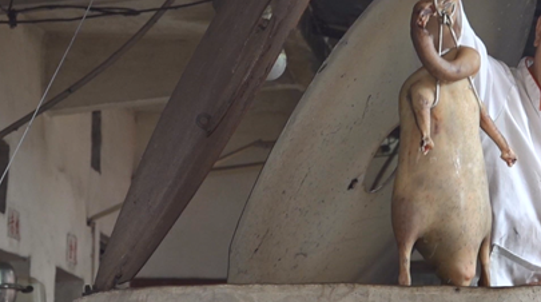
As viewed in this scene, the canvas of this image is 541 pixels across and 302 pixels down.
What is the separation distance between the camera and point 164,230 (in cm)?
254

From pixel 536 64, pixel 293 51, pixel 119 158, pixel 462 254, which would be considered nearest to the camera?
pixel 462 254

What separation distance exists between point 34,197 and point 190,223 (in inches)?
119

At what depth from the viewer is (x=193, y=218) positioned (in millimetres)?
10673

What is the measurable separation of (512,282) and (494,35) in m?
0.75

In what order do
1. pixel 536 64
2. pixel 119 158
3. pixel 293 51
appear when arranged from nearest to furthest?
pixel 536 64 < pixel 293 51 < pixel 119 158

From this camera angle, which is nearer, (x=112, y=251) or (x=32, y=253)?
(x=112, y=251)

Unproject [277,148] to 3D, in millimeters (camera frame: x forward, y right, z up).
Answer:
(2553, 15, 4)

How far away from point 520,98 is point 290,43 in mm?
4891

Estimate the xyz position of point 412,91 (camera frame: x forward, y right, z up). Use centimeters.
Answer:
(187, 23, 10)

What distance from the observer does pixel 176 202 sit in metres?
2.51

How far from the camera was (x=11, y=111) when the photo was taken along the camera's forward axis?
288 inches

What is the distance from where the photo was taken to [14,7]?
238 inches

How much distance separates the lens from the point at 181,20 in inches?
293

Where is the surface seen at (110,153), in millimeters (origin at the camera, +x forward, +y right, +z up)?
(9973, -1375, -17)

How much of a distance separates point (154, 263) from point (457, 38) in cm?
878

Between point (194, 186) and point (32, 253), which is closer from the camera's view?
point (194, 186)

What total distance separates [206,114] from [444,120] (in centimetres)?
77

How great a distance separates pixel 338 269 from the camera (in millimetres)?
2501

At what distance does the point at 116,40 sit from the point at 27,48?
0.60 m

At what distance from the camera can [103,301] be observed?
1949 mm

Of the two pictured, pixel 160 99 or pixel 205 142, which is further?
pixel 160 99

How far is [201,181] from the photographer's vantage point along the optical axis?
264cm
